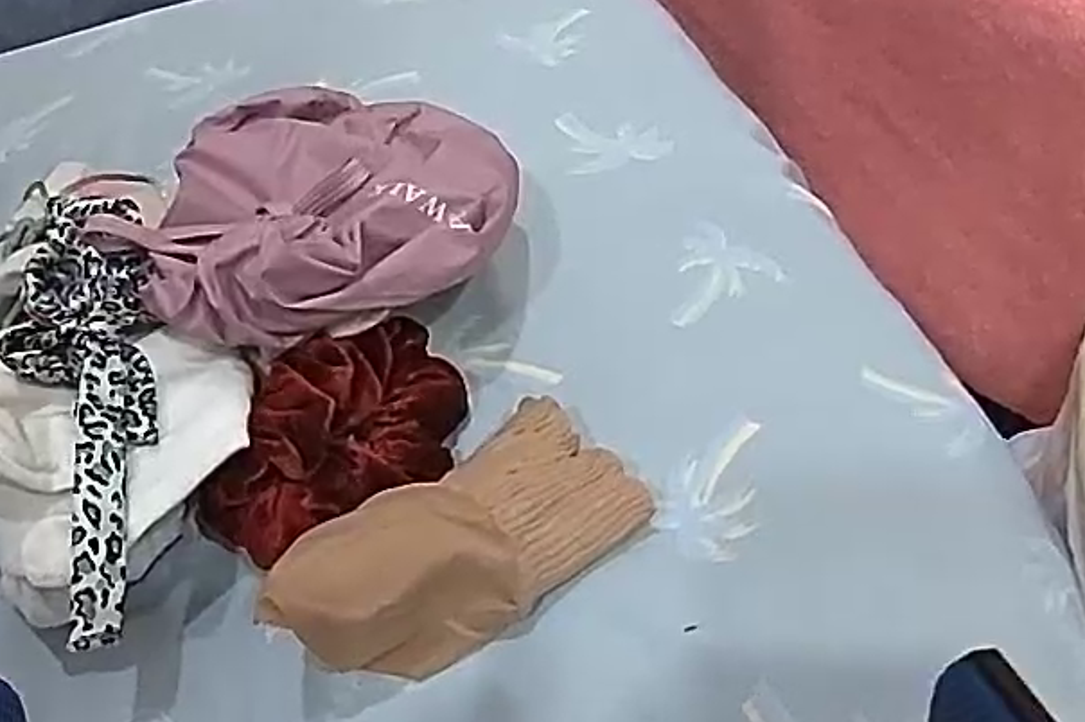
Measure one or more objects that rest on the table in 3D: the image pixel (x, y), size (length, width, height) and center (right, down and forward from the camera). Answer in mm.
- beige sock: [408, 582]; [98, 41, 45]; [-18, 51, 276] mm

